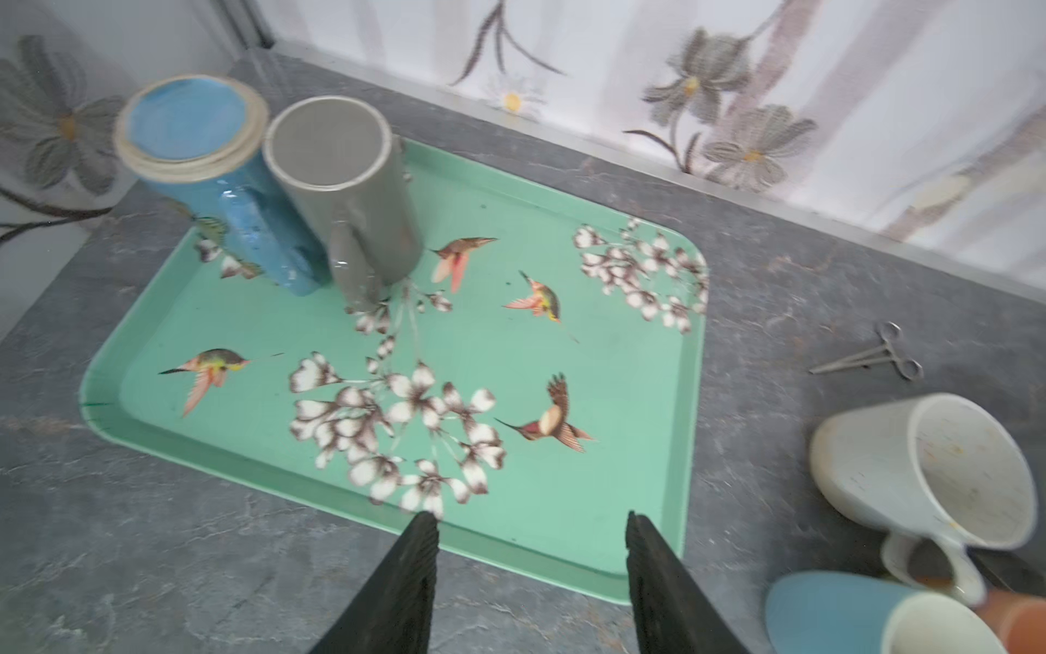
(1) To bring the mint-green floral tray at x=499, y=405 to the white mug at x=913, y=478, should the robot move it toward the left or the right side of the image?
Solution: Right
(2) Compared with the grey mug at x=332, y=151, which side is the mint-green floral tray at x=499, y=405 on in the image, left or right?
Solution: Right
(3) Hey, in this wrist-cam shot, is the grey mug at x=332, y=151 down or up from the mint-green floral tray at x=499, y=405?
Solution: Up
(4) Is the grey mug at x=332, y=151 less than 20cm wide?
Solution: Yes
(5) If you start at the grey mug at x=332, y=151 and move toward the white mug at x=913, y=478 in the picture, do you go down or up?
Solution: Down
